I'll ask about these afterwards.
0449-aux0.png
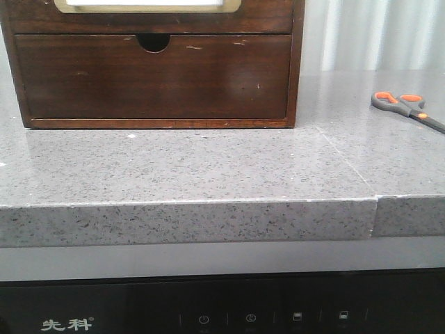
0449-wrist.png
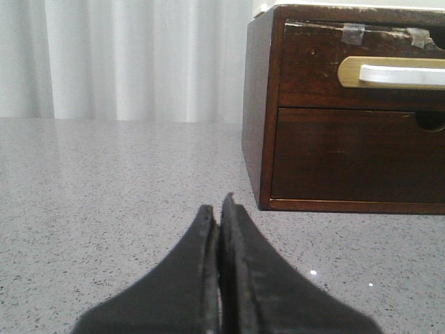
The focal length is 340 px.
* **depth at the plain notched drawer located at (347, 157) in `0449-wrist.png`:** 35.8 cm
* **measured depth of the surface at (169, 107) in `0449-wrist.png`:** 78.4 cm
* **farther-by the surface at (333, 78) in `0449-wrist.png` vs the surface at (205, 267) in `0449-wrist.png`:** 26.0 cm
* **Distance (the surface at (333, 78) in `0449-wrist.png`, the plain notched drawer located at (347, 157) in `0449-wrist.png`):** 8.4 cm
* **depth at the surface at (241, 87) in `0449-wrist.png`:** 77.5 cm
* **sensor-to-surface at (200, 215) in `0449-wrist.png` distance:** 10.7 cm
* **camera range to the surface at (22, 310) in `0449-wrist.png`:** 23.0 cm
